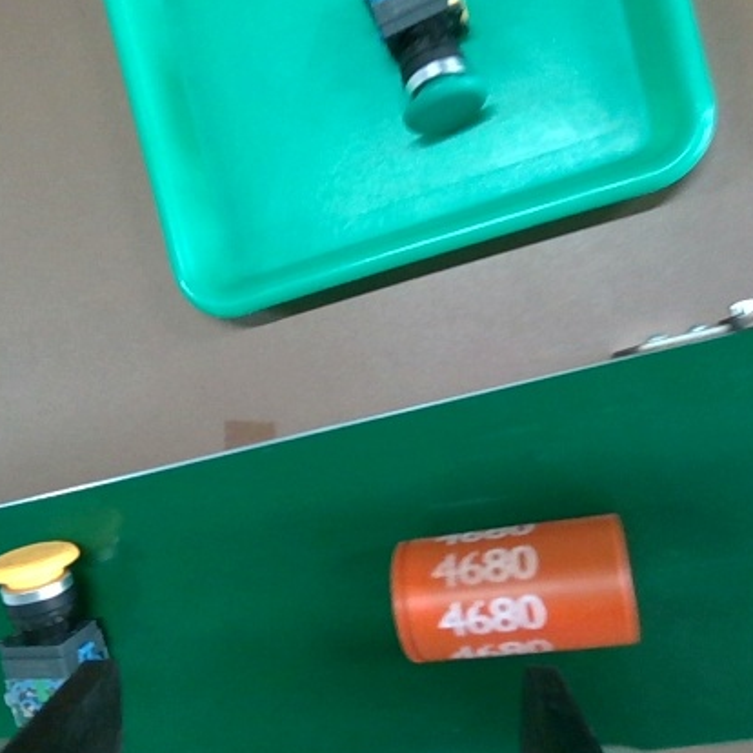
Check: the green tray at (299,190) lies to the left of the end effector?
Yep.

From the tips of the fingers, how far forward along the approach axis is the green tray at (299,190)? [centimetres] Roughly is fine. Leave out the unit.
21

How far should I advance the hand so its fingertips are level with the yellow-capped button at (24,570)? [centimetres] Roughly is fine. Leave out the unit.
14

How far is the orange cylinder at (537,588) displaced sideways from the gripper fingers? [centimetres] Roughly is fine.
6 right

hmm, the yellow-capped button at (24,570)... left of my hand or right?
left

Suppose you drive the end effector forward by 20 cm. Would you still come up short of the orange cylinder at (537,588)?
Nope.

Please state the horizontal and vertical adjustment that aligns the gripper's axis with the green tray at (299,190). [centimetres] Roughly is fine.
2 left / 16 up

